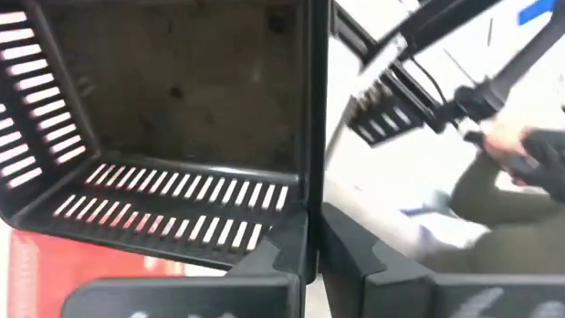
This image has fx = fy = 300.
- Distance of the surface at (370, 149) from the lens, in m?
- 0.873 m
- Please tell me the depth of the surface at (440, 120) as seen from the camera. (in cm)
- 71.9 cm
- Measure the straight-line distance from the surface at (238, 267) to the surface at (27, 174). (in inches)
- 7.6 in
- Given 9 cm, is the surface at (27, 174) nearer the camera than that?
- no
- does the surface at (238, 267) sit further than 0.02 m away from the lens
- yes
